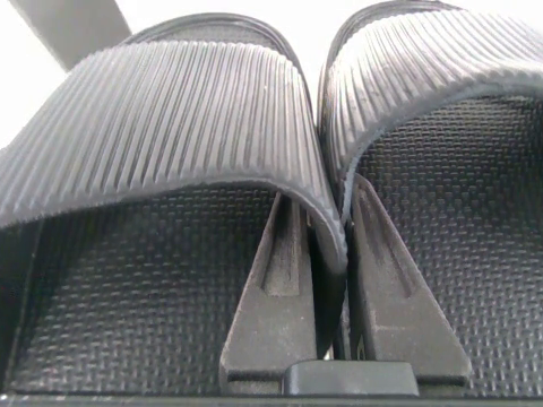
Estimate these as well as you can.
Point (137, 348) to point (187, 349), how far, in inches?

0.5 inches

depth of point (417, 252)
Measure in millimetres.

99 millimetres

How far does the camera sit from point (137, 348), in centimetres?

9.1 centimetres

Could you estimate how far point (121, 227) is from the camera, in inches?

4.1 inches

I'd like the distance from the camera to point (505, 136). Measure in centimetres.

10.9 centimetres

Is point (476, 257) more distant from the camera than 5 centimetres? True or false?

True

